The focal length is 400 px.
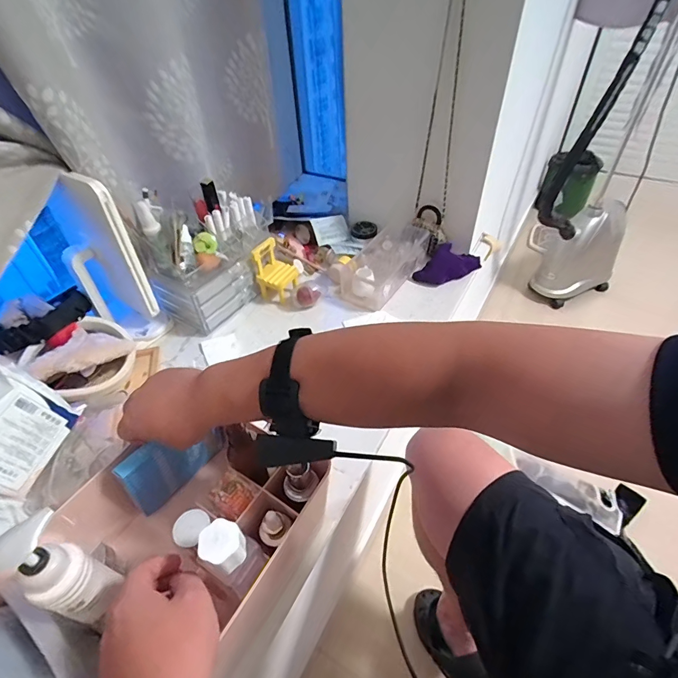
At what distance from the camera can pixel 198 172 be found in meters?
0.780

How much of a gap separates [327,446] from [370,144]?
805mm

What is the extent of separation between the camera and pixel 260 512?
42.8 cm

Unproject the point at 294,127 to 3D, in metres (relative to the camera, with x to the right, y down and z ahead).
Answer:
(-0.129, -0.616, 1.151)

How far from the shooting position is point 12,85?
20.54 inches

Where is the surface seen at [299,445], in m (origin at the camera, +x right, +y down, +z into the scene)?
(-0.035, 0.094, 0.347)

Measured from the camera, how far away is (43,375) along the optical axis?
0.587 metres

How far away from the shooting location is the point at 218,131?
3.086 ft

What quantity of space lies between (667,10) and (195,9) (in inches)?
39.71

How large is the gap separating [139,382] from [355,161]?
28.15 inches

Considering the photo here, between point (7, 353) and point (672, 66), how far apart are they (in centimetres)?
259.7

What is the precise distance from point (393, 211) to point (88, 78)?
610 mm

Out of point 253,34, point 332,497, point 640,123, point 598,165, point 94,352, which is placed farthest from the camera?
point 598,165

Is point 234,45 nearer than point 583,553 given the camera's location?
No

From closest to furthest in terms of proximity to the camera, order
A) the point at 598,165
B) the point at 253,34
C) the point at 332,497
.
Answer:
the point at 332,497
the point at 253,34
the point at 598,165

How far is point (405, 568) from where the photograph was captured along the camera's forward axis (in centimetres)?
93.2

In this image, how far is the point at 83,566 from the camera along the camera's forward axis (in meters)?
0.348

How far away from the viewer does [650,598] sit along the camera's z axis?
0.408 m

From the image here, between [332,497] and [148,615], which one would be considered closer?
[148,615]

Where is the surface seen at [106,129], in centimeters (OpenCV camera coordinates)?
(-40.6, -36.6, 69.1)

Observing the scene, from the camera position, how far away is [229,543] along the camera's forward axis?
33.0cm

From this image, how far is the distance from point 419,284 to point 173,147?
21.71 inches

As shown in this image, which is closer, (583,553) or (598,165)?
(583,553)
